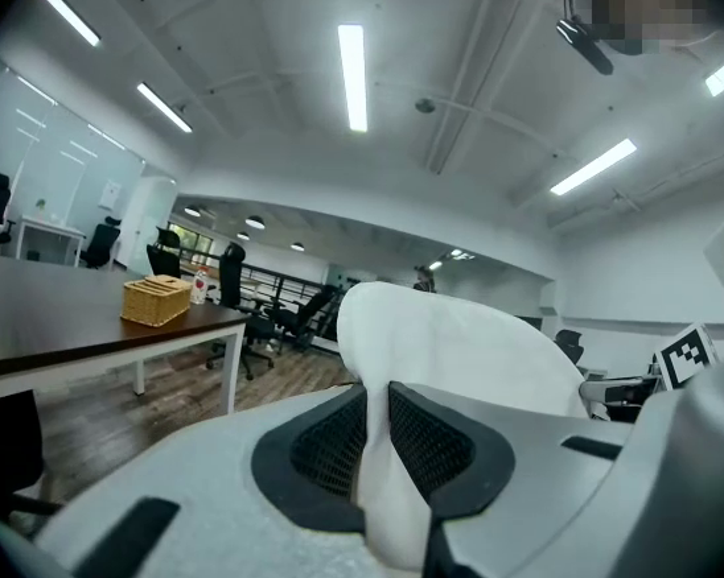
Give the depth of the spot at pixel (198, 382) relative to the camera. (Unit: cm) ~119.4 cm
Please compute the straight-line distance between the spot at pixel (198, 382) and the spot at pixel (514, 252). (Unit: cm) ~422.6 cm
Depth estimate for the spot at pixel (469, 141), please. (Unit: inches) ~81.5 in
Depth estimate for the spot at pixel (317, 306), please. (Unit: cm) ~239.1 cm
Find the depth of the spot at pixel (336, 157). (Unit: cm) ~301.0 cm
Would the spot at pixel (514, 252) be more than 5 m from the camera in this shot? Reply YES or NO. NO
